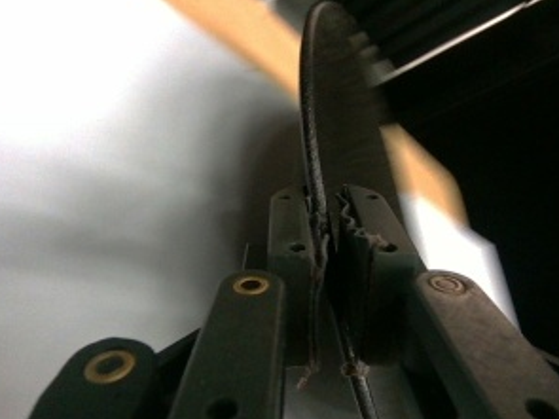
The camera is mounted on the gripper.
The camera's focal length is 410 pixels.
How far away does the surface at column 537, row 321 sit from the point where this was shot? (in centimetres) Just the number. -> 106.0
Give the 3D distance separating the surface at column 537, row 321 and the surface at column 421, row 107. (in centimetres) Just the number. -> 69.6
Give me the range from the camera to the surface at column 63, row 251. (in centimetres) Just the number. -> 10.8
